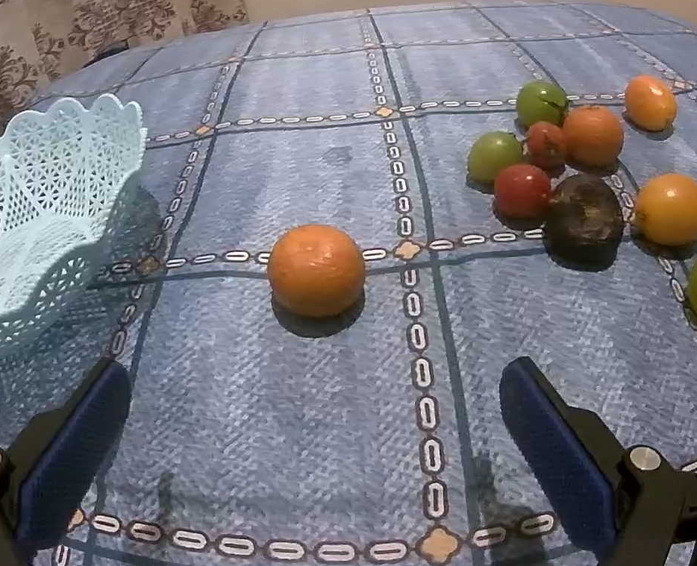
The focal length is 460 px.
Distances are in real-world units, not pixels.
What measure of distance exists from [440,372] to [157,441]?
0.106 metres

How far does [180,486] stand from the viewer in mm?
139

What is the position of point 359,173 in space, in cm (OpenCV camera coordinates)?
(0.6, -6.1, 25.0)

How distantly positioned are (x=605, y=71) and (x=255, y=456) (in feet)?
1.219

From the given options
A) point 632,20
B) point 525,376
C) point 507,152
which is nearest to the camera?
point 525,376

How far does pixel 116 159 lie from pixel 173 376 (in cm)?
14.2

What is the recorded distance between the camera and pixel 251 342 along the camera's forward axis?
18.0cm

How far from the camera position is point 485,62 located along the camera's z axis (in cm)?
33.0

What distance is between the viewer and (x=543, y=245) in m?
0.199

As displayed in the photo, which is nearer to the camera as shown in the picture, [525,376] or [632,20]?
[525,376]

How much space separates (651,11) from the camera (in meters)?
0.412

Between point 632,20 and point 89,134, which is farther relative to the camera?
point 632,20

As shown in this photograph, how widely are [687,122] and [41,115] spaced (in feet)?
1.487

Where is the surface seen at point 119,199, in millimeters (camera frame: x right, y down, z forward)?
(-89, -31, 161)

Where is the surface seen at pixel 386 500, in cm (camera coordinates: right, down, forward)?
(1.3, 7.0, 13.5)

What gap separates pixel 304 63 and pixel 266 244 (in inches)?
8.54

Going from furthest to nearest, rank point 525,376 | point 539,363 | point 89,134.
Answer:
point 89,134
point 539,363
point 525,376

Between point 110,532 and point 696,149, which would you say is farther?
point 696,149

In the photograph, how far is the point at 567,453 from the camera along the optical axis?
79 millimetres

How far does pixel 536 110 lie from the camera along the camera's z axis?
244 mm

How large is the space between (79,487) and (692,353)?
0.211 meters

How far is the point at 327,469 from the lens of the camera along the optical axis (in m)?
0.143

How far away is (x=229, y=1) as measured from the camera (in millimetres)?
954
